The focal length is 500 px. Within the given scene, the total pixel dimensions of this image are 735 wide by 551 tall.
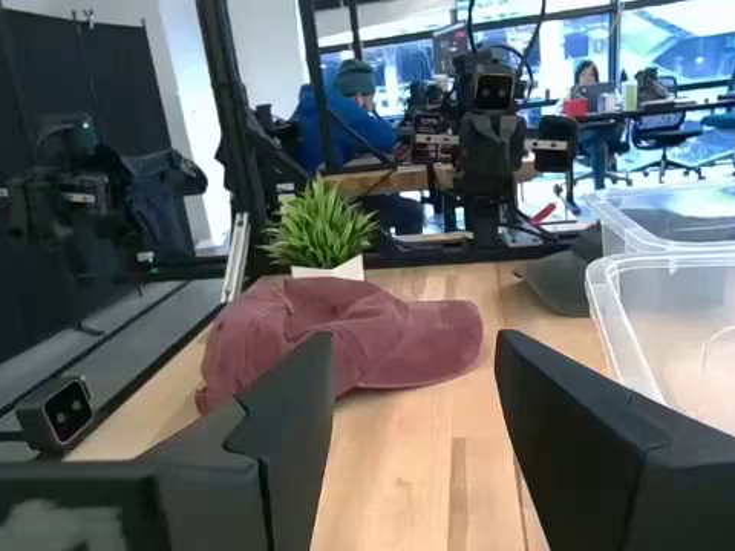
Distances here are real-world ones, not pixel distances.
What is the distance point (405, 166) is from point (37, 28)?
2582mm

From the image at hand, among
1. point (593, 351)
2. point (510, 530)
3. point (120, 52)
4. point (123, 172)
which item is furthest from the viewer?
point (120, 52)

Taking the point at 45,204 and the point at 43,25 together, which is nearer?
the point at 45,204

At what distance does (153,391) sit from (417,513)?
12.50 inches

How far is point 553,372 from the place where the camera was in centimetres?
8.1

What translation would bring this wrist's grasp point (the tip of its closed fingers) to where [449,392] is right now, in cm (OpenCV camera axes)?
(6.0, 8.5, 33.2)

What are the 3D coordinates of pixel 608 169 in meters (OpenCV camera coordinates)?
(2.204, -0.973, 4.496)

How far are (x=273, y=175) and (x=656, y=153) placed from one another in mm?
4574

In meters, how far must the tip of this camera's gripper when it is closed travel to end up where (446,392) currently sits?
0.349

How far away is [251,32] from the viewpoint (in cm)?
402.4

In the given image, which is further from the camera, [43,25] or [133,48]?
[133,48]

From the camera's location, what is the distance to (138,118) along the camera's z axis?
3.599 m

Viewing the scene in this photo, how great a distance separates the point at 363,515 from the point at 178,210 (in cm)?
79.0

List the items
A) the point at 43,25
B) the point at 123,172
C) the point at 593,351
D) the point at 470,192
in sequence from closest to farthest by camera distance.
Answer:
the point at 593,351 → the point at 470,192 → the point at 123,172 → the point at 43,25

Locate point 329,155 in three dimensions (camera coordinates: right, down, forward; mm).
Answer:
(-156, -504, 2097)

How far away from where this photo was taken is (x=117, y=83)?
3466mm

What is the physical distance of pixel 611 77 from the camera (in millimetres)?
4290

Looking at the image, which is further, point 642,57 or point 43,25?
point 642,57

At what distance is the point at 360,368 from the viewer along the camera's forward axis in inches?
17.41

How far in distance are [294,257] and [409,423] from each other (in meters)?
0.286

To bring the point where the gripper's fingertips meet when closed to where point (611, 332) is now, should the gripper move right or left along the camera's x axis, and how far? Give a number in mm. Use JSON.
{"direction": "right", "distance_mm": 97}

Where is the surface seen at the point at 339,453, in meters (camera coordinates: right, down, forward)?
(-0.022, 0.136, 0.382)

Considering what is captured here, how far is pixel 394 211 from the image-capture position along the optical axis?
202.1 centimetres

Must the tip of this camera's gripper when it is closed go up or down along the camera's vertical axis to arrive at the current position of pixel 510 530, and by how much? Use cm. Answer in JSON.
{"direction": "down", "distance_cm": 13.4}

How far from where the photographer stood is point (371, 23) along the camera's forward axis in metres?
4.564

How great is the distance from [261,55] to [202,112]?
0.687 m

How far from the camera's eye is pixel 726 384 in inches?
11.93
